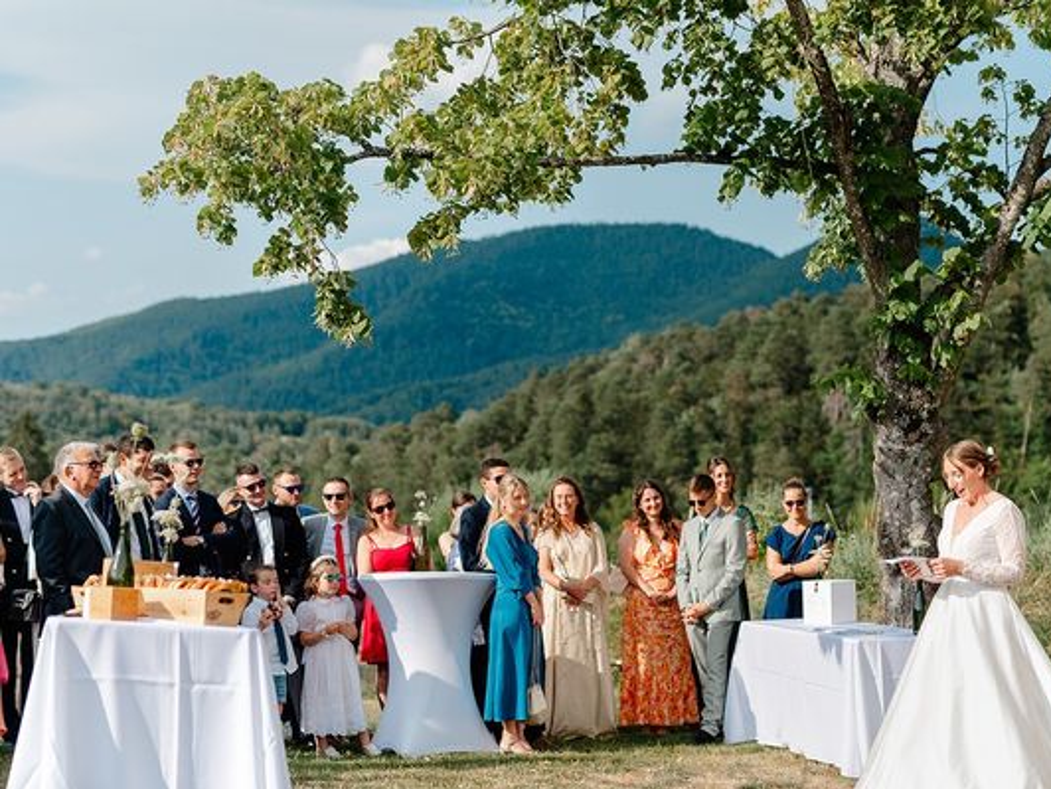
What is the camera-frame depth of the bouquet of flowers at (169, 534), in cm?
798.8
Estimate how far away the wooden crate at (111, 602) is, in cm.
729.3
